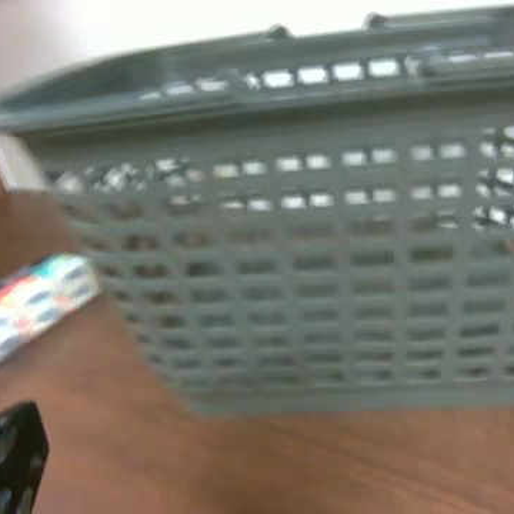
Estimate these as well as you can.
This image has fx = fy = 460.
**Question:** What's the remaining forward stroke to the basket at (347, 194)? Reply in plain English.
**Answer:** Only counting the approach direction, the basket at (347, 194) is forward of the fingertip plane by 0.177 m.

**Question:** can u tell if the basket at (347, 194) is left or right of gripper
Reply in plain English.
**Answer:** With respect to the fingers, the basket at (347, 194) is located on the right.

